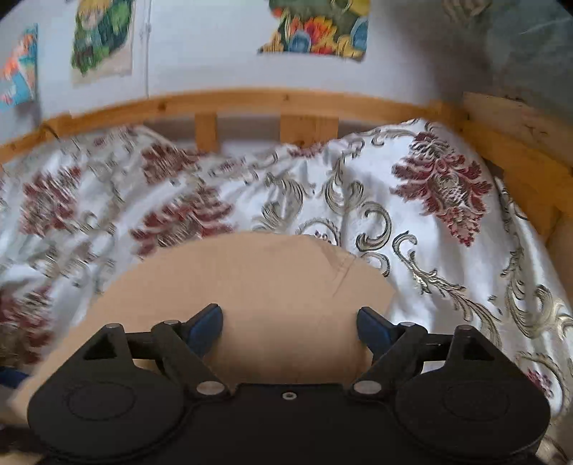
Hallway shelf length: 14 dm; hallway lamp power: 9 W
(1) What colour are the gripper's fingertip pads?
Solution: Dark blue
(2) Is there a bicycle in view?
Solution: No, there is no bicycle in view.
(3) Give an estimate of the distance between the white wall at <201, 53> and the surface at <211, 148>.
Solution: The segment joining the white wall at <201, 53> and the surface at <211, 148> has a length of 0.24 m.
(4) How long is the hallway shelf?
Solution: 14 dm
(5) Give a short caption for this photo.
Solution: Black gripper before patterned fabric and a wooden rail
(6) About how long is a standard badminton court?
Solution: A standard badminton court is about 13.4 metres long.
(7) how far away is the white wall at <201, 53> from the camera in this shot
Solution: The z-distance from the camera to the white wall at <201, 53> is 0.48 m.
